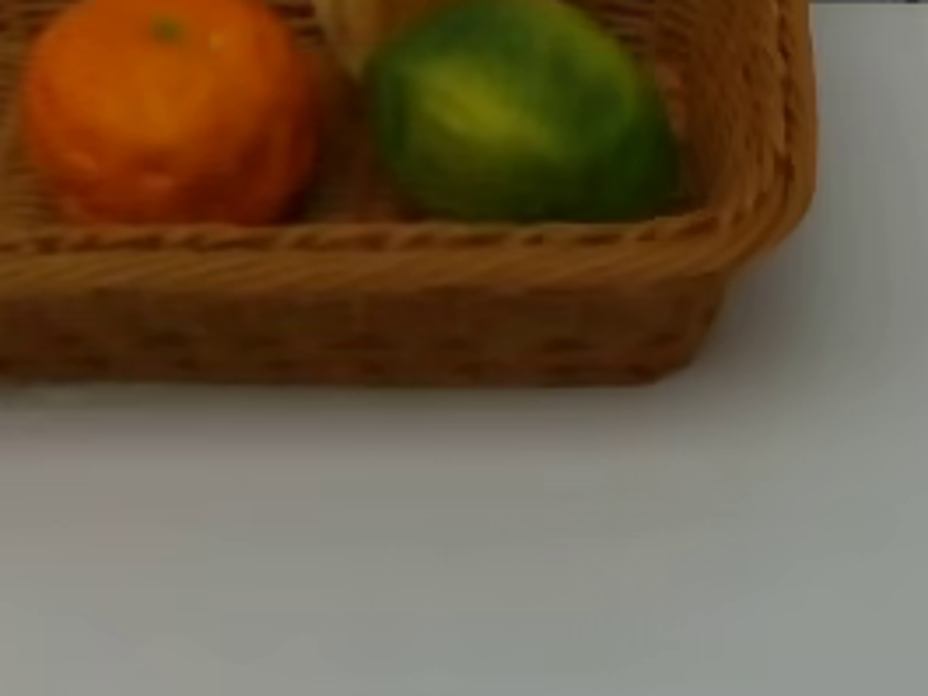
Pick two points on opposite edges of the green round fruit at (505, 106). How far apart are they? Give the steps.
True size: about 7.3 cm
Endpoints: (369, 106), (663, 106)
Size in pixels = 663 - 369 = 294 px
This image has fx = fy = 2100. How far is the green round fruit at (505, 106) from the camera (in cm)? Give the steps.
Depth = focal length * true size / size in pixels = 2100 * 7.3 / 294 = 52.1 cm
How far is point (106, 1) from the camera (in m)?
0.536
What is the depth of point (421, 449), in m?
0.530
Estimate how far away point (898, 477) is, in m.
0.524
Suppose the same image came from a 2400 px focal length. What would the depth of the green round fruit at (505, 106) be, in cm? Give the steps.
Depth = focal length * true size / size in pixels = 2400 * 7.3 / 294 = 59.6 cm
